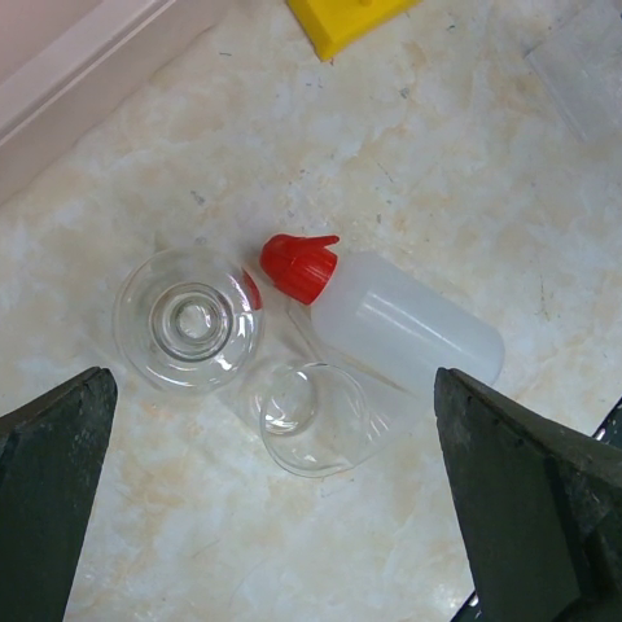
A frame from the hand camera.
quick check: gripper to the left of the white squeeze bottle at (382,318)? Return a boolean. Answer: true
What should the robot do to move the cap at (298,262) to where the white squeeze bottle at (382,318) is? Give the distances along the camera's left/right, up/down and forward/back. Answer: 4.7cm right; 3.0cm down; 0.6cm forward
